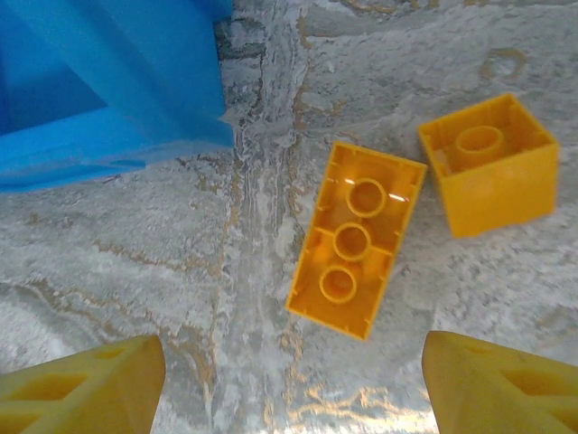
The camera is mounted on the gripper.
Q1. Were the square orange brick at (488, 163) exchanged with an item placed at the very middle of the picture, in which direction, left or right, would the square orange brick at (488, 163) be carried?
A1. left

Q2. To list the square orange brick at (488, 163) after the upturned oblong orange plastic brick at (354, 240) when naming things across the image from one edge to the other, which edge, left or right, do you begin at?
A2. left

